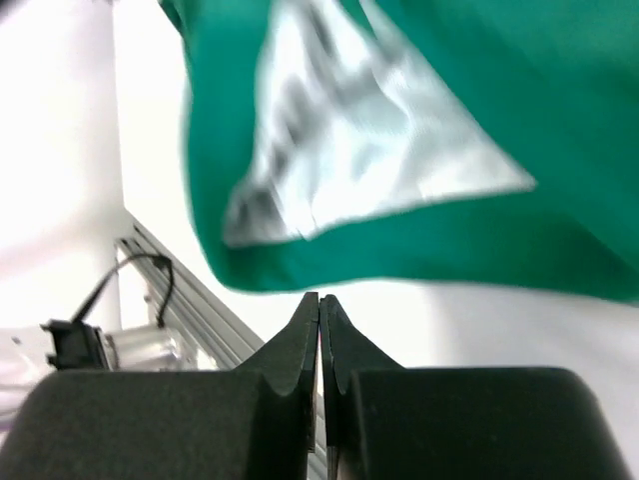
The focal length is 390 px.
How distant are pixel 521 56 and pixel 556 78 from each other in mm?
16

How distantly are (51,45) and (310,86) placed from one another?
2.186 ft

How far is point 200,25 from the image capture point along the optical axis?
27.9 cm

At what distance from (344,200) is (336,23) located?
9.3cm

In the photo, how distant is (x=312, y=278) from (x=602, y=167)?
7.29 inches

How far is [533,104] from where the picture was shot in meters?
0.144

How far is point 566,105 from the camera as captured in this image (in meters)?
0.136

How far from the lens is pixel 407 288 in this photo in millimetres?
219

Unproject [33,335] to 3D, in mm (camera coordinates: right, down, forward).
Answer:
(-329, 101, 435)

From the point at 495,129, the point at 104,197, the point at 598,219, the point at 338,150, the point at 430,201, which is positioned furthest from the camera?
the point at 104,197

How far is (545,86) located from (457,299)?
3.99 inches

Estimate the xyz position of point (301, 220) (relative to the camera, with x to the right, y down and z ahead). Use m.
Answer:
(-0.017, -0.016, 0.265)

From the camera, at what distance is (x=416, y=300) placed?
21.5 centimetres

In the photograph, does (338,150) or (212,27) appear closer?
(338,150)

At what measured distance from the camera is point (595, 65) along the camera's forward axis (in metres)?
0.128

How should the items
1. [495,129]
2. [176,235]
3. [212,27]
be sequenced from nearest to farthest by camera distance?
[495,129]
[212,27]
[176,235]

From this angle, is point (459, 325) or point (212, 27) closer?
point (459, 325)

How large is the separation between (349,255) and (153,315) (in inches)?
18.26

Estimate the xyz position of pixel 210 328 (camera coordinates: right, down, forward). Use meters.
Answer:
(-0.137, 0.098, 0.460)

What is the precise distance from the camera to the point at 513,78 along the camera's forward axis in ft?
0.484

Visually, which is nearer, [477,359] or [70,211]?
[477,359]

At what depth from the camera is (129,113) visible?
2.024 feet

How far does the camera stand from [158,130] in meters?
0.515
